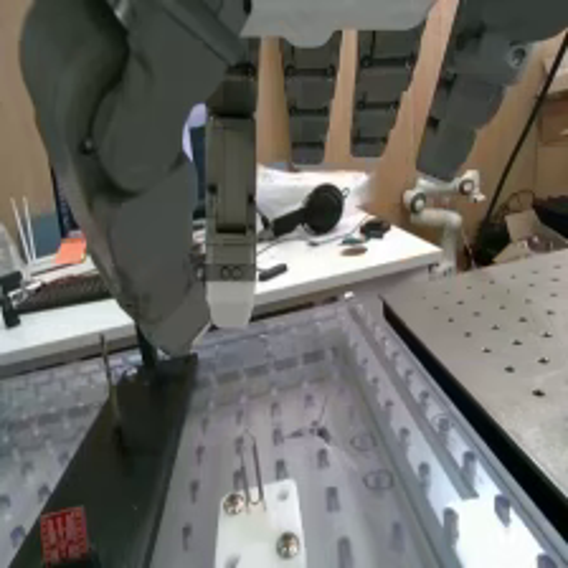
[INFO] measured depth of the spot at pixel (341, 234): 36.1 inches
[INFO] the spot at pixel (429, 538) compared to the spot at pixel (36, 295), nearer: The spot at pixel (429, 538)
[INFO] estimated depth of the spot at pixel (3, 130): 97.3 inches
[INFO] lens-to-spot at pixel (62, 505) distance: 7.6 inches
